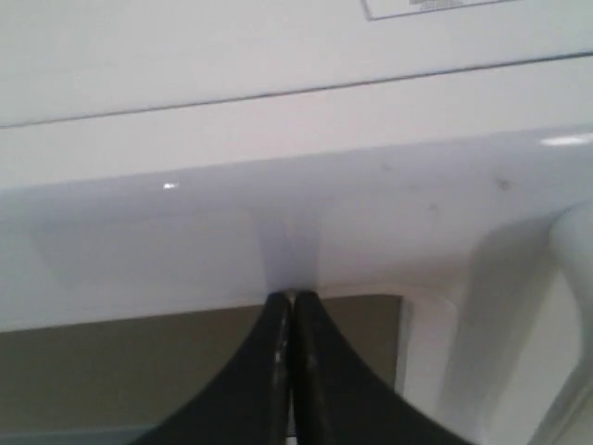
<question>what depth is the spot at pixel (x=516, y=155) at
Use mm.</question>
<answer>93 mm</answer>
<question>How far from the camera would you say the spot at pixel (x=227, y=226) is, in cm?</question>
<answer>10.3 cm</answer>
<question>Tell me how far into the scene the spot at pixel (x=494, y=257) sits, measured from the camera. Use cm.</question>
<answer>11.2 cm</answer>
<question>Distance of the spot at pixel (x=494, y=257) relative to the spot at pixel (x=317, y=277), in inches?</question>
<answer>1.7 in</answer>
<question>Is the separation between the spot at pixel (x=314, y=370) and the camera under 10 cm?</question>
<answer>Yes</answer>
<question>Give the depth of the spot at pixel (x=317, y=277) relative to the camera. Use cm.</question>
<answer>11.6 cm</answer>
